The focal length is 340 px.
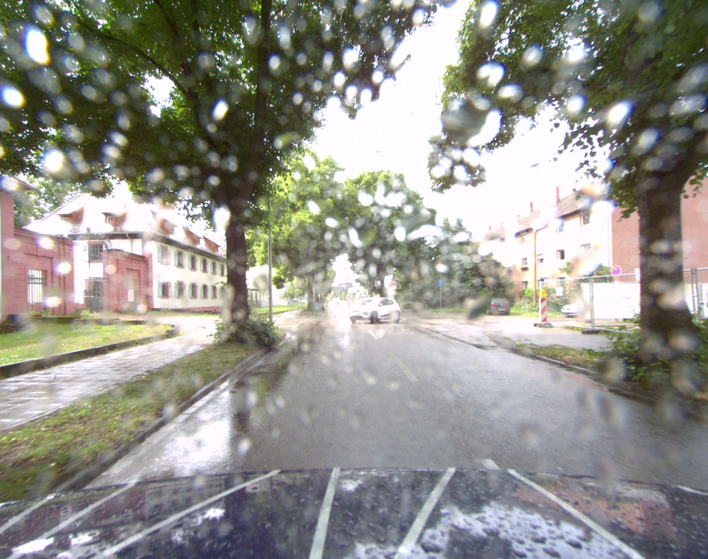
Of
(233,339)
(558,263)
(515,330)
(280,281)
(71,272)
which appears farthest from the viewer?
(280,281)

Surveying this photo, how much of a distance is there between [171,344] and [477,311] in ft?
86.5

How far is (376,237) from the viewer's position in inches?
1601

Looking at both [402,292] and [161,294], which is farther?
[402,292]

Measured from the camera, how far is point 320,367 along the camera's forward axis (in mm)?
8022

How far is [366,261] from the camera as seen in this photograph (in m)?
50.4

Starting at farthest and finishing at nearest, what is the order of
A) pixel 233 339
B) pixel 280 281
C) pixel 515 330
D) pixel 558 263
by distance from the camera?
pixel 280 281 > pixel 558 263 > pixel 515 330 > pixel 233 339

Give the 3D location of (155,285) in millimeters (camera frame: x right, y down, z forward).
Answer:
(-16572, 546, 27694)

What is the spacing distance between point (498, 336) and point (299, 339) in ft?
24.4

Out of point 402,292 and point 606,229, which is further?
point 402,292

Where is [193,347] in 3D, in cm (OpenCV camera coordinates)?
(-521, 221, 1066)

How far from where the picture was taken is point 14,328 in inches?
571

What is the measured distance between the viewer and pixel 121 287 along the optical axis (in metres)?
23.4

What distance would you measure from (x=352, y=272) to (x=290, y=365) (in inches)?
1921

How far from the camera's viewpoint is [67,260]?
61.3ft

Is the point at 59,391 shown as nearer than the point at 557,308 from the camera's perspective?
Yes

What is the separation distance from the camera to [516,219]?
169 feet

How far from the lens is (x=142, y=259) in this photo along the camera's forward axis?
26121mm

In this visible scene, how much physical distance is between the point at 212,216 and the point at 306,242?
19.2 metres

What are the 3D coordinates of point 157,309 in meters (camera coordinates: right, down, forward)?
(-16.03, 2.47, 26.97)

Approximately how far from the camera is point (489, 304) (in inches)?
1129

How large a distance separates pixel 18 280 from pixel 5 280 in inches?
38.8

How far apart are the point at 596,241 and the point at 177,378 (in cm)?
3441
